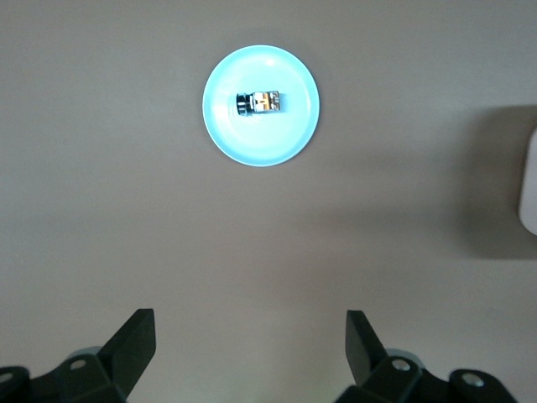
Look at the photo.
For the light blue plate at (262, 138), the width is 18.7 centimeters.
